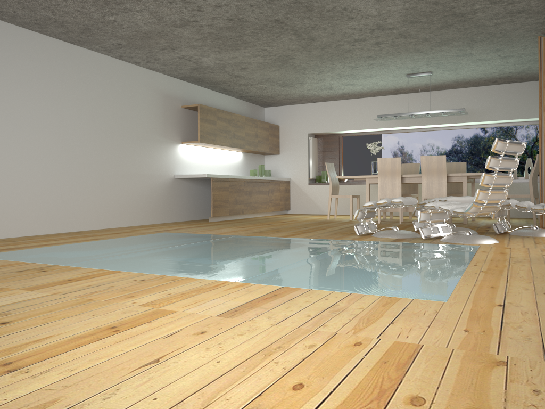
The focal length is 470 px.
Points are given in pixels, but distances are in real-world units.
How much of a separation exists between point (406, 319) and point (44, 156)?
5.22m

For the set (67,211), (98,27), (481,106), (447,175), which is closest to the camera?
(98,27)

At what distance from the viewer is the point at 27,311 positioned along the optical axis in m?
2.03

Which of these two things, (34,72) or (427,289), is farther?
(34,72)

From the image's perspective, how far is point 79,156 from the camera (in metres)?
6.25

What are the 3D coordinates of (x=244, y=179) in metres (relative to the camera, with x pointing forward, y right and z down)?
(8.81, -0.53, -0.20)

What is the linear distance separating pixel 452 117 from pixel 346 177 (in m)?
2.83

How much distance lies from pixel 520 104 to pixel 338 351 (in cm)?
850

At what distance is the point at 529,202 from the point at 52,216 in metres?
5.71

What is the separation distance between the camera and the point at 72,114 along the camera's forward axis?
616cm

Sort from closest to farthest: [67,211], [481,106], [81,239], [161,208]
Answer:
[81,239] < [67,211] < [161,208] < [481,106]

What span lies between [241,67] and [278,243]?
372cm

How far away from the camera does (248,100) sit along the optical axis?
32.9 feet

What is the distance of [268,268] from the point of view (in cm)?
311

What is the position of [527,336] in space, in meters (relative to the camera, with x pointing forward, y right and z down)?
(1.64, 0.88, 0.51)

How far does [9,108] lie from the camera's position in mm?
5380

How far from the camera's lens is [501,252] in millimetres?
3852

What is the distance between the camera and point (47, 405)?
1132 millimetres

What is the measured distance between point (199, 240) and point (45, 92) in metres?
2.82

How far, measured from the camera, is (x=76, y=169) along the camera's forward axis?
6.21 metres

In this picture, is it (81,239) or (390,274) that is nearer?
(390,274)

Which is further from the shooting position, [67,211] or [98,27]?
[67,211]

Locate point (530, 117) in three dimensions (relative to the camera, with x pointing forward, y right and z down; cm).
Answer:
(847, 464, -131)
